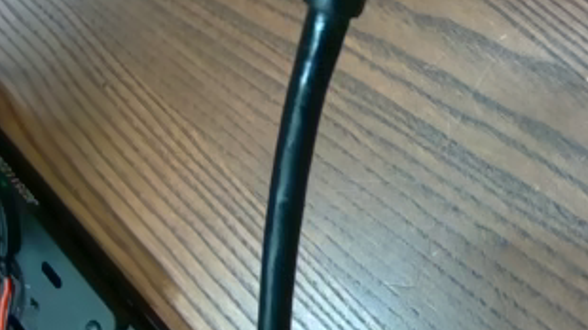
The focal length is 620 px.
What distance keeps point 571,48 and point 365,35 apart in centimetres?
7.6

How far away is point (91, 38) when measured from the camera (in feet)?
1.02

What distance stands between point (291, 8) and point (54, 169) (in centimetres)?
16.1

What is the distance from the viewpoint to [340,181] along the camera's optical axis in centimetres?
25.6

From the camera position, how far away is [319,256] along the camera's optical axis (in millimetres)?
262

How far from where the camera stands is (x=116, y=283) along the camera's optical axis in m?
0.31

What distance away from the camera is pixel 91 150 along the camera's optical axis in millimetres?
315

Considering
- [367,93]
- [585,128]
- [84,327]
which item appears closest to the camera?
[585,128]

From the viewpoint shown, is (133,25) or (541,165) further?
(133,25)

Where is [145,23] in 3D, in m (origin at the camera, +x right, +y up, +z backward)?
(-0.071, 0.067, -0.295)

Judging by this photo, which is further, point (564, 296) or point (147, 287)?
point (147, 287)

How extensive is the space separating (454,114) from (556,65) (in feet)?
0.13

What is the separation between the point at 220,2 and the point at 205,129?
57 millimetres

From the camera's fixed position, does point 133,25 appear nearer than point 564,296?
No

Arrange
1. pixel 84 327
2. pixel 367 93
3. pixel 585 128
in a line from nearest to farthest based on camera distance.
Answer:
pixel 585 128
pixel 367 93
pixel 84 327

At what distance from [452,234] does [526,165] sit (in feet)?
0.12

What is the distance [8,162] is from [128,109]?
7.6 centimetres

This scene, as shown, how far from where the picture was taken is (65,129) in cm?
32.3

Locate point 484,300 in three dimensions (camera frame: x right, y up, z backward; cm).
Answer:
(7.2, -5.1, -23.3)

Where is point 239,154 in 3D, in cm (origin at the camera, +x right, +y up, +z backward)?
(-2.4, 0.4, -27.6)

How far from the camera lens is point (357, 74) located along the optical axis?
0.820ft

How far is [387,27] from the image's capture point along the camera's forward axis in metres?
0.24

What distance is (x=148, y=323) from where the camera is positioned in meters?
0.30
